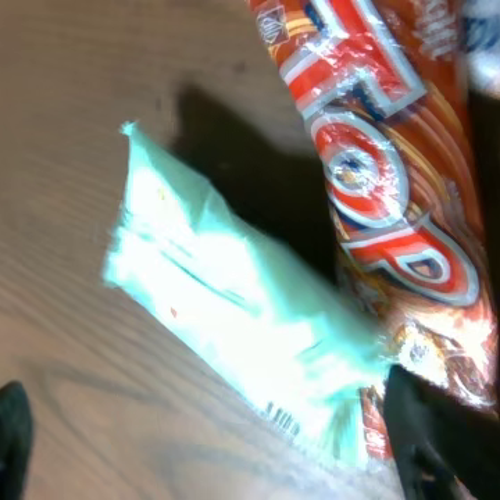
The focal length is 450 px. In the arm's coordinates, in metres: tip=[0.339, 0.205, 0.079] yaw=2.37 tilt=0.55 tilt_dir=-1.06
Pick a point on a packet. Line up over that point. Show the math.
Packet: at (220, 282)
Where the gripper would land: (279, 326)
Offset right in the picture ~ -0.021 m
Offset up in the picture ~ 0.010 m
Picture right, in the arm's axes = (cos(yaw), sin(yaw)) = (cos(2.37), sin(2.37)) = (-0.717, 0.697)
Picture up, in the arm's axes = (-sin(yaw), cos(yaw)) = (-0.697, -0.717)
Move = offset right * picture right + offset up * picture up = -0.021 * (-0.717, 0.697) + 0.010 * (-0.697, -0.717) = (0.008, -0.022) m
Goal = tip + move = (0.339, 0.205) + (0.008, -0.022) = (0.347, 0.183) m
Distance to move = sqrt(0.008**2 + (-0.022)**2) = 0.023 m
Lined up before the move (within 0.02 m)? 0.023 >= 0.02, so no
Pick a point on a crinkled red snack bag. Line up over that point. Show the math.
Crinkled red snack bag: at (364, 53)
Where the gripper would land: (279, 326)
Offset right in the picture ~ 0.015 m
Offset up in the picture ~ 0.076 m
Picture right, in the arm's axes = (cos(yaw), sin(yaw)) = (cos(2.37), sin(2.37)) = (-0.717, 0.697)
Picture up, in the arm's axes = (-sin(yaw), cos(yaw)) = (-0.697, -0.717)
Move = offset right * picture right + offset up * picture up = 0.015 * (-0.717, 0.697) + 0.076 * (-0.697, -0.717) = (-0.064, -0.044) m
Goal = tip + move = (0.339, 0.205) + (-0.064, -0.044) = (0.275, 0.161) m
Distance to move = sqrt((-0.064)**2 + (-0.044)**2) = 0.078 m
Lined up before the move (within 0.02 m)? 0.078 >= 0.02, so no
